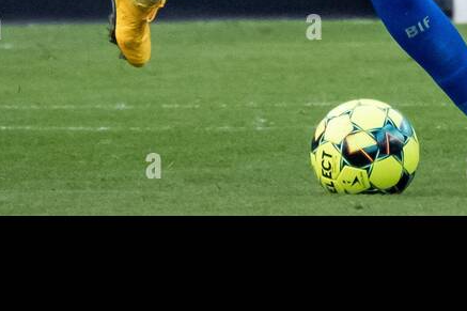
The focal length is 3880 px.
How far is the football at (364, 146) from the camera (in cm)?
787.5
